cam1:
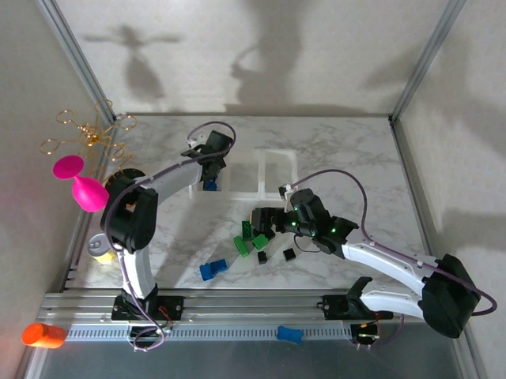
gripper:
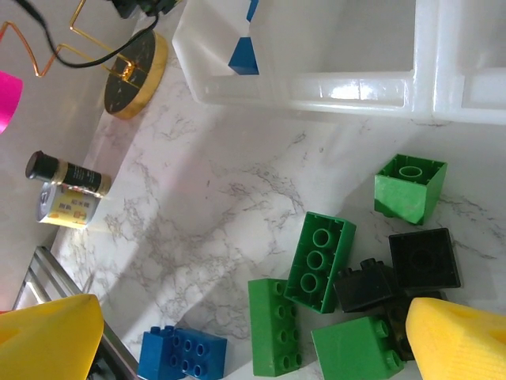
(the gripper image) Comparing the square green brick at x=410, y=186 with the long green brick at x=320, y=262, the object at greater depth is the long green brick.
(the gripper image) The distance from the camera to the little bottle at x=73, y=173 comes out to 44.7 cm.
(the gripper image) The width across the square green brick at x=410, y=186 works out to 4.0 cm.
